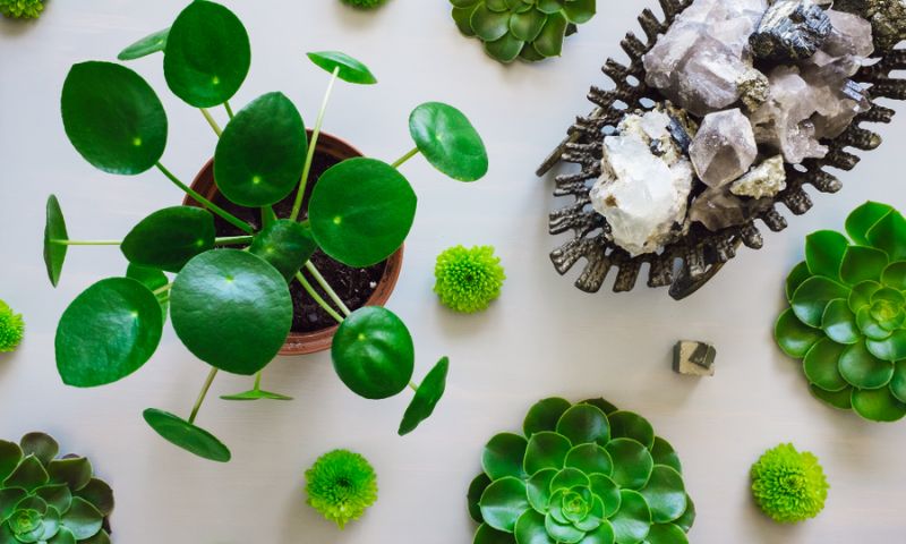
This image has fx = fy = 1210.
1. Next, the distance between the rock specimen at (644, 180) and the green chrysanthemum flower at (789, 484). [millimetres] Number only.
227
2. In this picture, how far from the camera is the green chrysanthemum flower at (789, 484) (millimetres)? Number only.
732
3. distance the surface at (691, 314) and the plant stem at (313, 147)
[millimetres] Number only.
270
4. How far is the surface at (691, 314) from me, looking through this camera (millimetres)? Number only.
756
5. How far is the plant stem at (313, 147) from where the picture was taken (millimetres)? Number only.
631
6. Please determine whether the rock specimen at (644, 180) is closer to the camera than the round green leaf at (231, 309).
no
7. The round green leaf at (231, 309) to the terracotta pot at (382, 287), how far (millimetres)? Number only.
151
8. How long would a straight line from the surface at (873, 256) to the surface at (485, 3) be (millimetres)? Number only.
278
